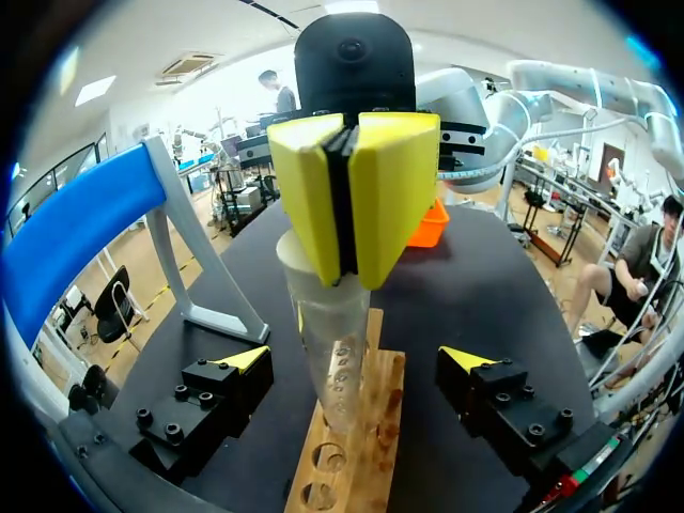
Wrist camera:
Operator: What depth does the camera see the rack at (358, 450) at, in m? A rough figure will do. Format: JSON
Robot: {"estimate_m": 0.16}
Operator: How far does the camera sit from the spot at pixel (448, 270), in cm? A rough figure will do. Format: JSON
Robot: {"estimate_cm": 38}
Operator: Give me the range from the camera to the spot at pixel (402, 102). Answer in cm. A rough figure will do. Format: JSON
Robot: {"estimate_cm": 10}
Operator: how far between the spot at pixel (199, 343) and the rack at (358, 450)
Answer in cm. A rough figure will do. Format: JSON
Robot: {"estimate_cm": 26}
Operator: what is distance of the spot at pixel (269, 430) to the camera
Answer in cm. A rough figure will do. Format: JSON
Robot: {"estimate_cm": 18}
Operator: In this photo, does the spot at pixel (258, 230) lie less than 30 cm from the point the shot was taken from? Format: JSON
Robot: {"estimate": false}
